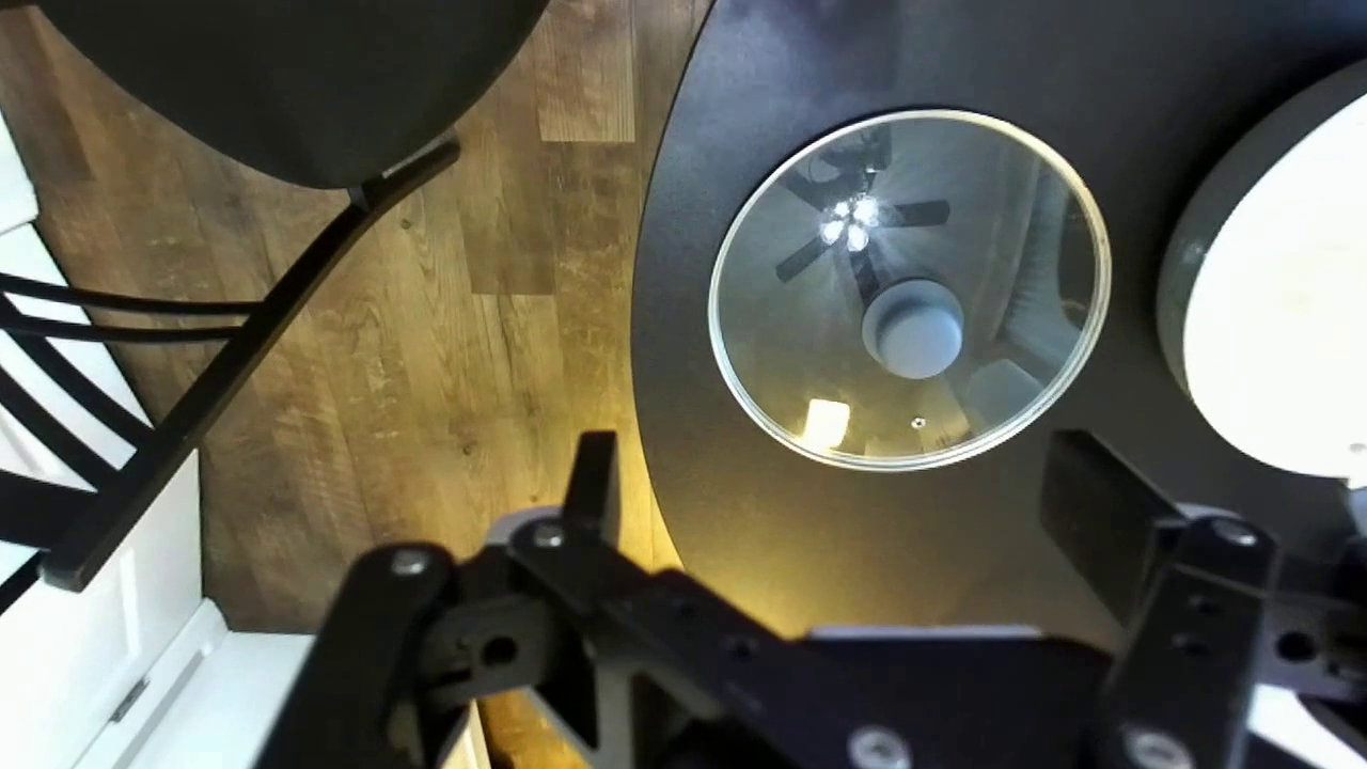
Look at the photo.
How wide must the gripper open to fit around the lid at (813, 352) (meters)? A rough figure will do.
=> Maybe 0.27 m.
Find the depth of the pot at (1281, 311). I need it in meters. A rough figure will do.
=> 0.47 m.
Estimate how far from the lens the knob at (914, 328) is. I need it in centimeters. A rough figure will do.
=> The depth is 50 cm.
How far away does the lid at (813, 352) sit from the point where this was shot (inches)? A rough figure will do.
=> It's roughly 22 in from the lens.
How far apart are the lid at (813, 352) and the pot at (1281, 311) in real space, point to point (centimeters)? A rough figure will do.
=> It comes to 28 cm.
